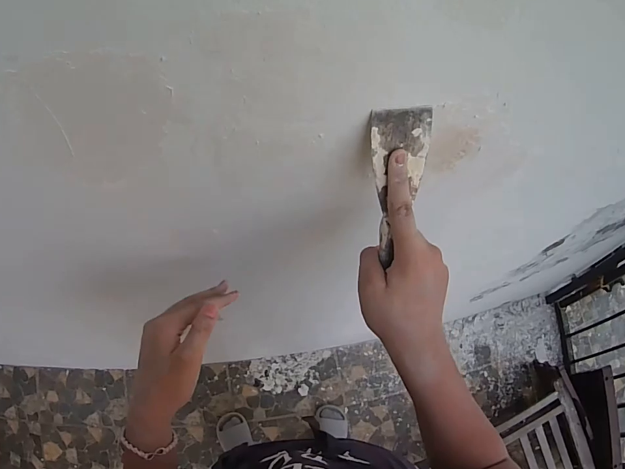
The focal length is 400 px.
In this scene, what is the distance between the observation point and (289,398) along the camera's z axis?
4.807 feet

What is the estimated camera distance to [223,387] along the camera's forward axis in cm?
147.3

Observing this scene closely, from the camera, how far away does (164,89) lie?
0.223 meters

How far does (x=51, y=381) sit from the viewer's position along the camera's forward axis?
54.93 inches

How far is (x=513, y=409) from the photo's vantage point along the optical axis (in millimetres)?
1542

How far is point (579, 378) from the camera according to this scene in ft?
3.816

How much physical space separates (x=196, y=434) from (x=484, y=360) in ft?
4.021

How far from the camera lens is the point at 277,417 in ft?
4.705

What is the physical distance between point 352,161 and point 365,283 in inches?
4.11

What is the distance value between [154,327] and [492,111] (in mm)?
368

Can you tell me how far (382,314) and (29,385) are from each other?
70.74 inches

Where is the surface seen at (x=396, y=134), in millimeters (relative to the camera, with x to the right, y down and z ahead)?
(65, -75, 296)

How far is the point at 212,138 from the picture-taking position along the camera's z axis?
0.907 ft

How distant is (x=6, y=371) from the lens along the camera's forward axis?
4.647ft

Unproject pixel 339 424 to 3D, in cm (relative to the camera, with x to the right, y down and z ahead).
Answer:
(11.2, 73.3, 141.9)

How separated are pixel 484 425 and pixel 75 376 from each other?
1666 millimetres

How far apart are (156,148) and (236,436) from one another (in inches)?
54.72

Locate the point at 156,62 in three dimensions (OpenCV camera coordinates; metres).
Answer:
(-0.089, -0.097, 0.201)
